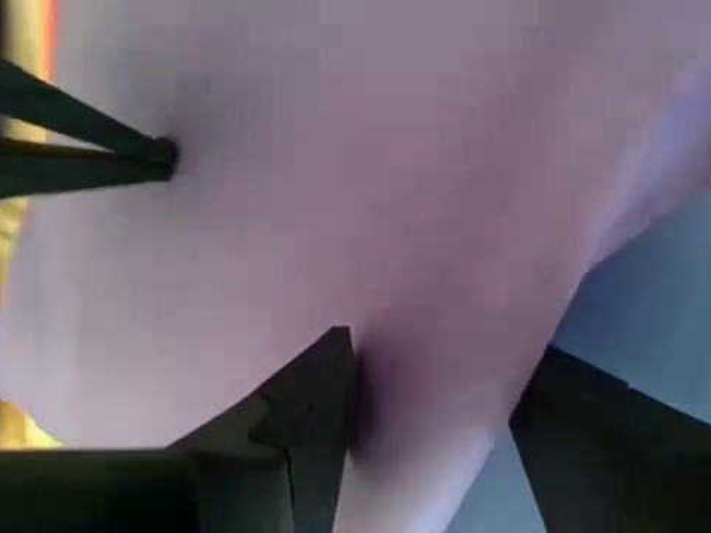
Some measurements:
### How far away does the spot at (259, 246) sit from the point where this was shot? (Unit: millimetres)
142 mm

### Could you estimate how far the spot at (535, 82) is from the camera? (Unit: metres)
0.098 m

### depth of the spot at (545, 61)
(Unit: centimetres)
9.6 cm

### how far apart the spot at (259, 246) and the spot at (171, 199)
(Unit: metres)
0.042 m

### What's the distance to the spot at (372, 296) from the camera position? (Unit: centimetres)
12.2 cm

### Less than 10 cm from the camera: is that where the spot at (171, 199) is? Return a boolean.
false

